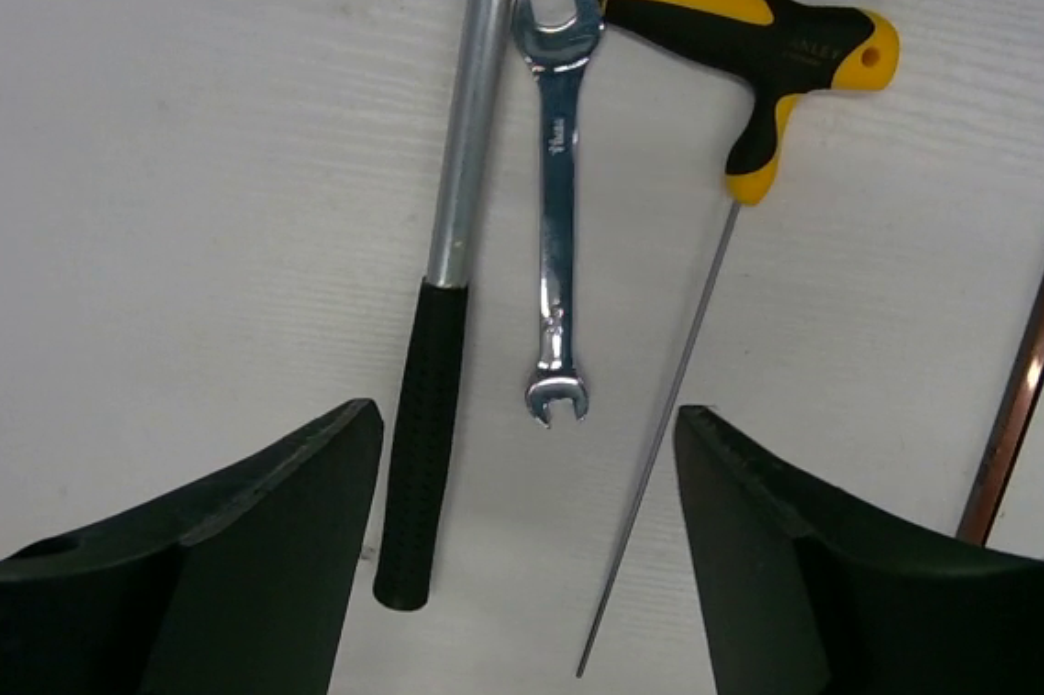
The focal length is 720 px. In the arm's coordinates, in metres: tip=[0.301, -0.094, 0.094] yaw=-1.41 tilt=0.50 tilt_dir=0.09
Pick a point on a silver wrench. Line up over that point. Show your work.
Silver wrench: at (558, 233)
Going straight down, the gripper lands at: (527, 297)
Error right in the image: about 0.009 m
Error up in the image: about 0.021 m
Image right, in the arm's axes = (cos(yaw), sin(yaw)) = (cos(-1.41), sin(-1.41)) = (0.160, -0.987)
Image up, in the arm's axes = (-sin(yaw), cos(yaw)) = (0.987, 0.160)
Move = error right * image right + error up * image up = 0.009 * (0.160, -0.987) + 0.021 * (0.987, 0.160) = (0.022, -0.006) m
New position = tip + move = (0.301, -0.094) + (0.022, -0.006) = (0.323, -0.100) m
Distance to move = sqrt(0.022^2 + (-0.006)^2) = 0.023 m
Lined up to begin with (within 0.02 m)? 0.023 >= 0.02, so no
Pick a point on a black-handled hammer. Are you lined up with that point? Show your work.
Black-handled hammer: at (430, 417)
Going straight down, the gripper lands at: (527, 297)
Error right in the image: about -0.031 m
Error up in the image: about -0.035 m
Image right, in the arm's axes = (cos(yaw), sin(yaw)) = (cos(-1.41), sin(-1.41)) = (0.160, -0.987)
Image up, in the arm's axes = (-sin(yaw), cos(yaw)) = (0.987, 0.160)
Move = error right * image right + error up * image up = -0.031 * (0.160, -0.987) + (-0.035) * (0.987, 0.160) = (-0.040, 0.025) m
New position = tip + move = (0.301, -0.094) + (-0.040, 0.025) = (0.261, -0.069) m
Distance to move = sqrt((-0.040)^2 + 0.025^2) = 0.047 m
Lined up (within 0.02 m)? 0.047 >= 0.02, so no
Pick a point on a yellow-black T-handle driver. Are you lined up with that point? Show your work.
Yellow-black T-handle driver: at (764, 50)
Going straight down, the gripper lands at: (527, 297)
Error right in the image: about 0.061 m
Error up in the image: about 0.072 m
Image right, in the arm's axes = (cos(yaw), sin(yaw)) = (cos(-1.41), sin(-1.41)) = (0.160, -0.987)
Image up, in the arm's axes = (-sin(yaw), cos(yaw)) = (0.987, 0.160)
Move = error right * image right + error up * image up = 0.061 * (0.160, -0.987) + 0.072 * (0.987, 0.160) = (0.081, -0.049) m
New position = tip + move = (0.301, -0.094) + (0.081, -0.049) = (0.382, -0.143) m
Distance to move = sqrt(0.081^2 + (-0.049)^2) = 0.095 m
Lined up (within 0.02 m)? 0.095 >= 0.02, so no
